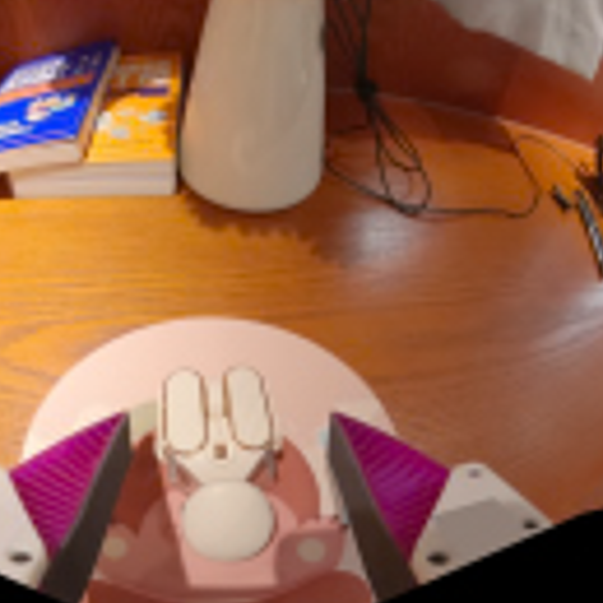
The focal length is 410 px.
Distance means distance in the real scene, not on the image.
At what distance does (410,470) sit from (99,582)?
17.1cm

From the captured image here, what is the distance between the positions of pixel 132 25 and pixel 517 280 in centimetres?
49.5

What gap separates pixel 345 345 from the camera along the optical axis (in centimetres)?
27.9

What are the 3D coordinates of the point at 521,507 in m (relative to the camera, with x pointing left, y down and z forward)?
(-0.062, 0.055, 0.084)

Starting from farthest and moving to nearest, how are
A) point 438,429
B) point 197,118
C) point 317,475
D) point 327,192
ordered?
point 327,192 > point 197,118 > point 438,429 > point 317,475

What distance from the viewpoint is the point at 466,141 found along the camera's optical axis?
1.579 ft

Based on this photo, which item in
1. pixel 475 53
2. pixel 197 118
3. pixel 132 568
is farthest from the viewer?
pixel 475 53

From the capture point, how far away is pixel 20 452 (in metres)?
0.19

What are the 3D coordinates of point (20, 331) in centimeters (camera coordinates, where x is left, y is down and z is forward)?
(18.9, 2.5, 23.0)

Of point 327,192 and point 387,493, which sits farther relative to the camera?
point 327,192

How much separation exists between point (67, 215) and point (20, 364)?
13.8 centimetres

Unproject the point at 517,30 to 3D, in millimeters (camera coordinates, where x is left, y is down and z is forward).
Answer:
(-236, -256, 291)

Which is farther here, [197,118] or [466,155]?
[466,155]

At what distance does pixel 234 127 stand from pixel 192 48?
228mm

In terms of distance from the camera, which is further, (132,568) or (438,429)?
(438,429)

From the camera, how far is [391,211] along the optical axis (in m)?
0.37

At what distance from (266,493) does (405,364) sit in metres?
0.13

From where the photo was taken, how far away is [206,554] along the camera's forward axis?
16.6 cm

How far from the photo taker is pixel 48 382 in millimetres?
217

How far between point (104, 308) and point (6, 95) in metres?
0.28

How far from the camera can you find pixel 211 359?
0.25 metres

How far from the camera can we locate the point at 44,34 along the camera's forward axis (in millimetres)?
327

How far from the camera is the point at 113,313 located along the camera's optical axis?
255mm
